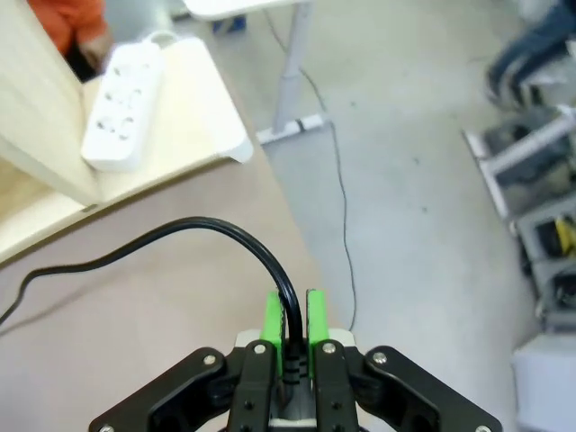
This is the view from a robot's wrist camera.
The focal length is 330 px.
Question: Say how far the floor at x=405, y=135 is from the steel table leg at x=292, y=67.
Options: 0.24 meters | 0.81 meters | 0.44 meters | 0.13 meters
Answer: 0.81 meters

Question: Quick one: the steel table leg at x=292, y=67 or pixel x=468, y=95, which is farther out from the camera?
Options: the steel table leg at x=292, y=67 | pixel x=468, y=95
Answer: pixel x=468, y=95

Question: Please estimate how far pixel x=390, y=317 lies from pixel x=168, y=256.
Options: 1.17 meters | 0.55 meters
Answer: 1.17 meters

